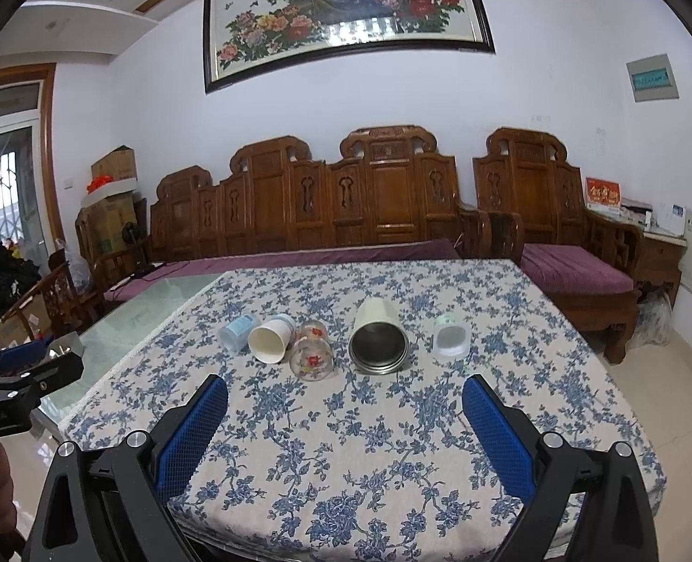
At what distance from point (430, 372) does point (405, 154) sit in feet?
4.313

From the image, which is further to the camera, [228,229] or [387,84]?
[228,229]

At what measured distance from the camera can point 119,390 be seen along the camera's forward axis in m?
0.403

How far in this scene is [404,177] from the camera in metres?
1.452

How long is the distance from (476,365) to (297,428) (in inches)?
11.40

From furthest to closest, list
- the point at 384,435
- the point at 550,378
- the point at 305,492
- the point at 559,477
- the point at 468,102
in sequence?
the point at 468,102 → the point at 550,378 → the point at 384,435 → the point at 305,492 → the point at 559,477

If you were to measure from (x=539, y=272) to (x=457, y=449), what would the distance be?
2.924ft

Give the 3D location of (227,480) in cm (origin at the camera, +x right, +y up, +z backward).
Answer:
(-14.1, -23.3, -26.2)

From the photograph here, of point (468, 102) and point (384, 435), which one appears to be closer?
point (384, 435)

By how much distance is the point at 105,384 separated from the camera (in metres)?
0.420

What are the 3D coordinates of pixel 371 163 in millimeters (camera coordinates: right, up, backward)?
(138, 636, -1476)

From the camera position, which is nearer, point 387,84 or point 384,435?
point 384,435

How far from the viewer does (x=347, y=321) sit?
59.7 cm

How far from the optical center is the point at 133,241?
160.8 cm

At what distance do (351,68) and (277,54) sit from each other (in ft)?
1.566

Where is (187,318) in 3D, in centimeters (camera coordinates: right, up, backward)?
(-42.1, -9.5, -68.4)

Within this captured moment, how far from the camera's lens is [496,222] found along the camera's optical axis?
0.962 m

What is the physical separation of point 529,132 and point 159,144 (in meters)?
2.475

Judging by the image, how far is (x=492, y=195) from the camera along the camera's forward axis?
1371 millimetres

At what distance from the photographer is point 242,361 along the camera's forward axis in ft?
1.616

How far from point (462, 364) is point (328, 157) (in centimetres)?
142.1

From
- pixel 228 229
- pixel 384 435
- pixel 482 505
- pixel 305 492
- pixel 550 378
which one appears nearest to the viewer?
pixel 482 505

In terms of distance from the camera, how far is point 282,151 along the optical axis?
154.1cm
